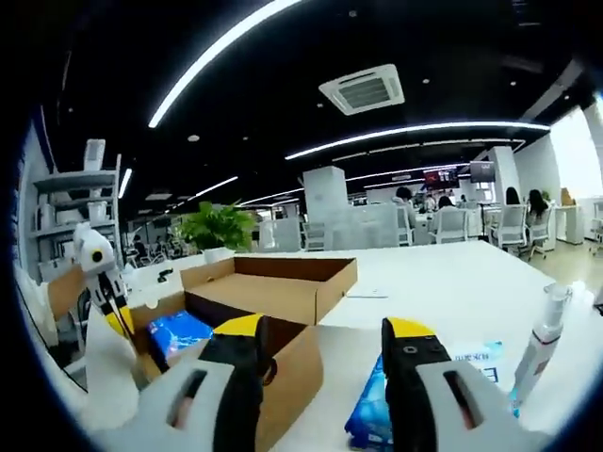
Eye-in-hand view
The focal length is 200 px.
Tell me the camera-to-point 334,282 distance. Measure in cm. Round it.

That's 23 cm.

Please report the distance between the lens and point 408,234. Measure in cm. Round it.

I'd say 242 cm.

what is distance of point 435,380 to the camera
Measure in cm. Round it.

Looks like 4 cm.

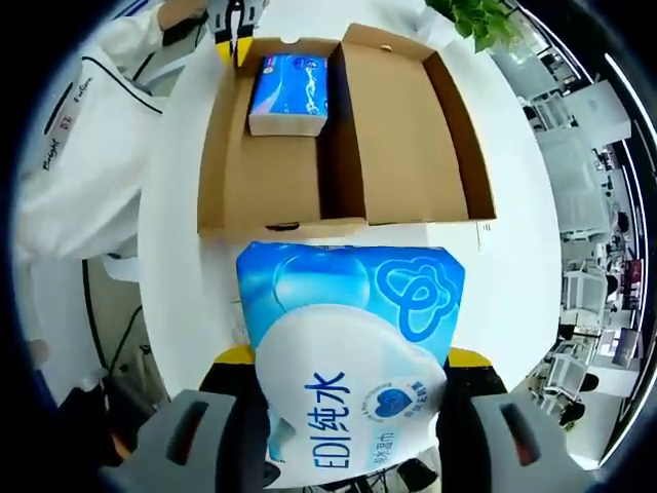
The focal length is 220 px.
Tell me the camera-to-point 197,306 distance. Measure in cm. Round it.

That's 22 cm.

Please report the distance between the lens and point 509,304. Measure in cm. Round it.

I'd say 39 cm.

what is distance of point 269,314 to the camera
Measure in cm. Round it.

Looks like 7 cm.

